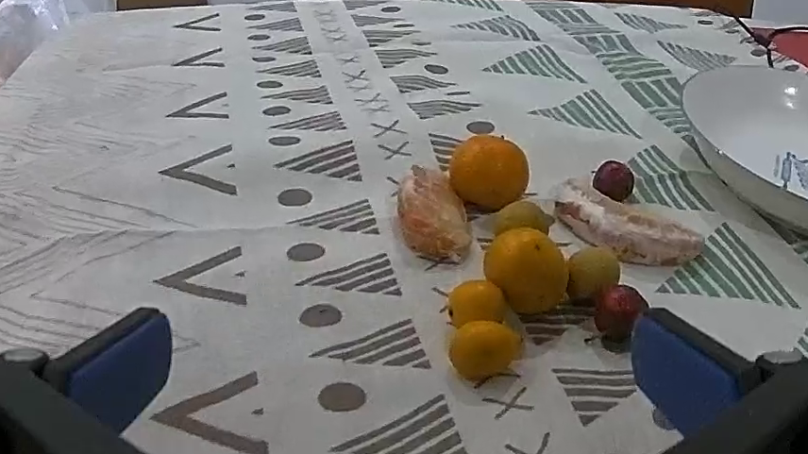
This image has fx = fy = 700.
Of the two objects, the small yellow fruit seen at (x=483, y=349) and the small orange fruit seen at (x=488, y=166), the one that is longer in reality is the small orange fruit.
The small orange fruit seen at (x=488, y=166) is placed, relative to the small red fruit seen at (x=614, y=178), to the left in this shot.
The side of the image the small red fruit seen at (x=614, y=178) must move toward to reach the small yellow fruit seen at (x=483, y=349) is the left.
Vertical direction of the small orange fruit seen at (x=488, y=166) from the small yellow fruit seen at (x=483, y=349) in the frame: up
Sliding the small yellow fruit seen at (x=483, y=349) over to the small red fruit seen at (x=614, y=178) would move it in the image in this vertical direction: up.
